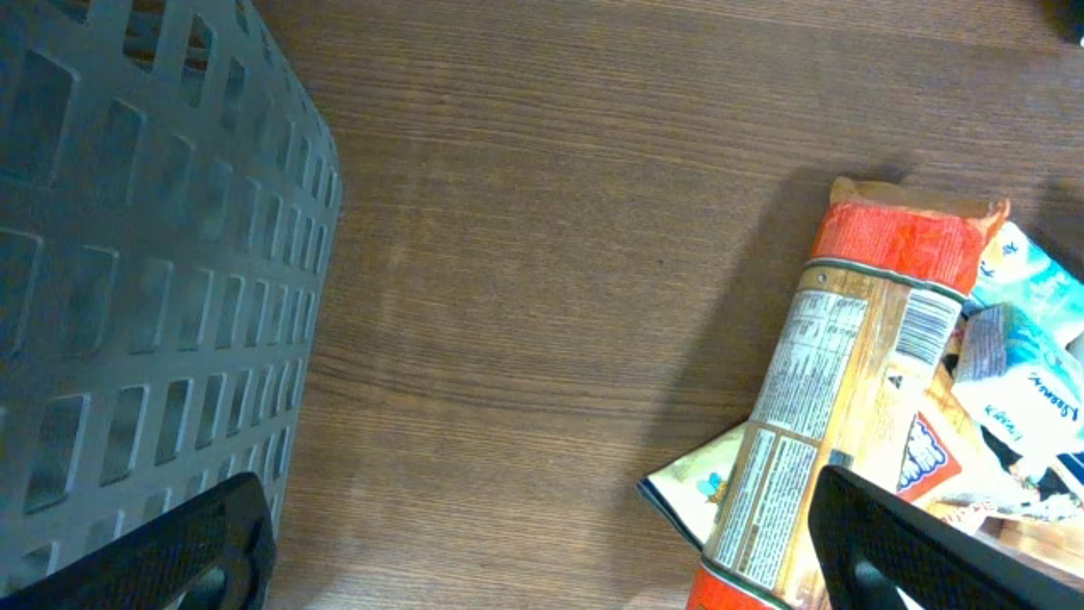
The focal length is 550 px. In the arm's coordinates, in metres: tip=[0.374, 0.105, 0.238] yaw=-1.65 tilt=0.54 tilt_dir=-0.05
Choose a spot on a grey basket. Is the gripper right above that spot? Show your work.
Grey basket: at (171, 187)
Going straight down, the gripper lands at: (546, 395)
Offset right in the picture: about -0.110 m
Offset up in the picture: about 0.073 m
Picture right, in the arm's axes = (cos(yaw), sin(yaw)) = (cos(-1.65), sin(-1.65)) = (-0.079, -0.997)
Picture up, in the arm's axes = (-sin(yaw), cos(yaw)) = (0.997, -0.079)
Move = offset right * picture right + offset up * picture up = -0.110 * (-0.079, -0.997) + 0.073 * (0.997, -0.079) = (0.081, 0.104) m
New position = tip + move = (0.374, 0.105) + (0.081, 0.104) = (0.455, 0.209) m
Length of the move = sqrt(0.081^2 + 0.104^2) = 0.132 m
Lined up (within 0.02 m)? 0.132 >= 0.02, so no
